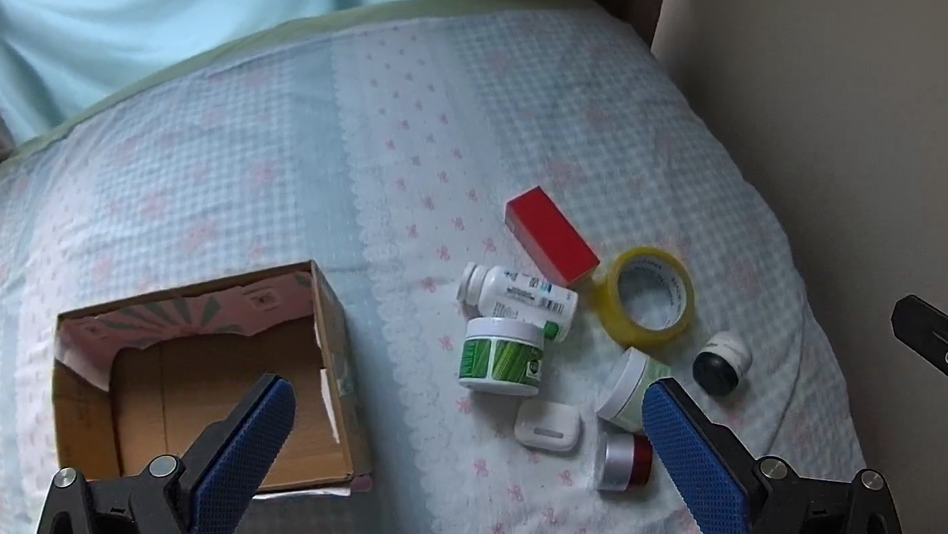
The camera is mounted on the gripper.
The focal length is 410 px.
Is the pale green jar at (628, 389) lost if only the right half of the frame is kept?
[a] no
[b] yes
[a] no
To shift a digital zoom from framing the black-lidded jar at (722, 365) to framing the green-labelled jar at (501, 365), which horizontal direction must the view pan in the image, right or left?
[a] left
[b] right
[a] left
If a robot used the green-labelled jar at (501, 365)'s position as its estimate of where the black-lidded jar at (722, 365) is, which way would that estimate be off in the image, right or left?
[a] right
[b] left
[b] left
With y measured upward from the image's bottom edge, is the y of the yellow tape roll greater than the y of the red-and-silver jar at (625, 459)?
[a] no
[b] yes
[b] yes
